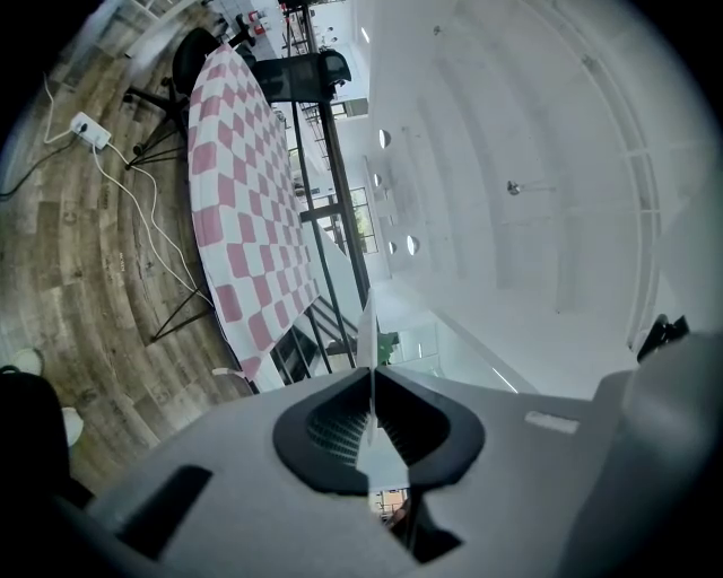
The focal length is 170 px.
Question: Can you estimate how far point (299, 274) is from point (365, 280) in inches? Digits only.
Answer: 17.4

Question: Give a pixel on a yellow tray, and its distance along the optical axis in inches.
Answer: no yellow tray in view

Question: Which one is farther, camera-wise: point (275, 377) or point (285, 263)?
Answer: point (275, 377)

